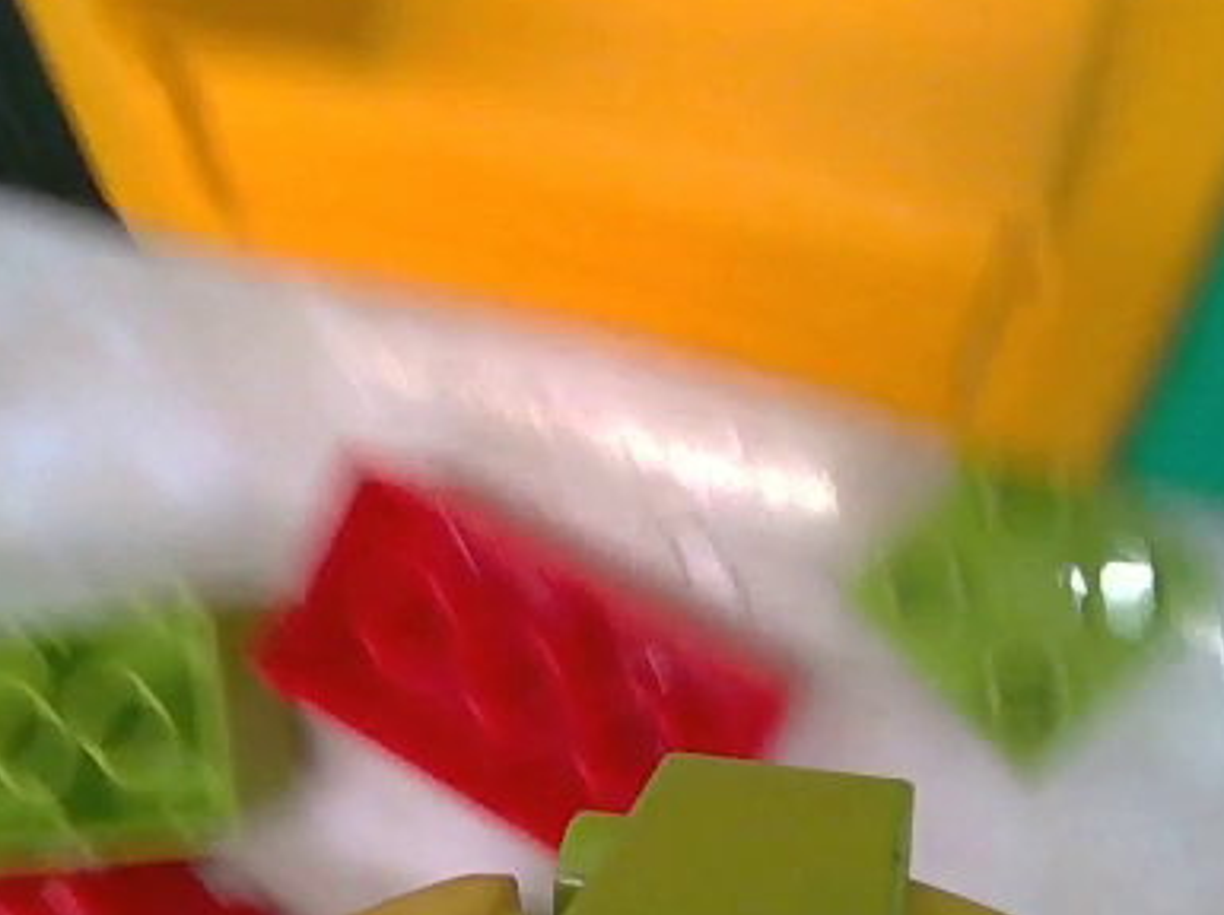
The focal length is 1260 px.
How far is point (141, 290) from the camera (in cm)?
19.2
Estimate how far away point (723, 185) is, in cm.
12.6
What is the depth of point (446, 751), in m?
0.157
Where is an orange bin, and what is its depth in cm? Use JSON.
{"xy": [844, 46], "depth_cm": 16.5}
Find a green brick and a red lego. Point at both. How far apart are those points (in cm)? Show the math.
Green brick: at (1028, 595), depth ≈ 14.2 cm
Red lego: at (462, 637), depth ≈ 15.7 cm
Difference across the image ≈ 6.7 cm
Depth difference = 15.7 - 14.2 = 1.5 cm
Total distance = √(difference across the image² + depth difference²) = √(6.7² + 1.5²) = 6.9 cm
